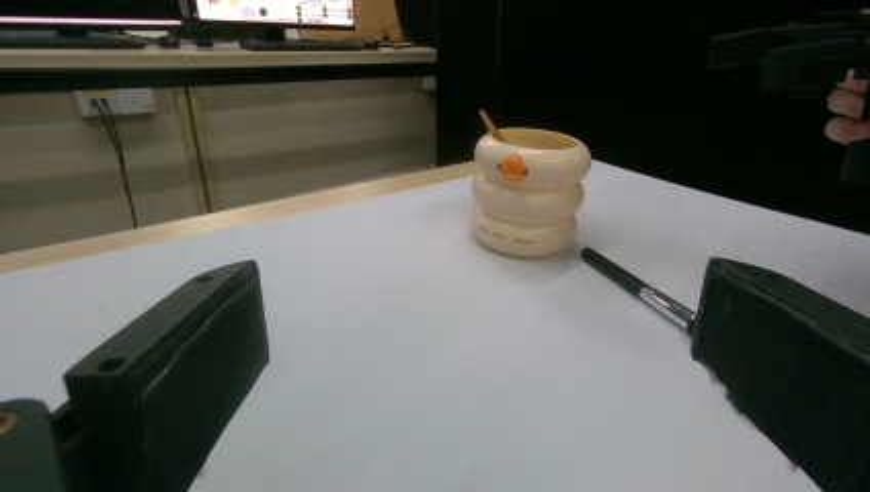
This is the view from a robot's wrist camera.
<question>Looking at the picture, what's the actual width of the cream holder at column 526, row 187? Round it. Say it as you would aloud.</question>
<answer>ten centimetres</answer>
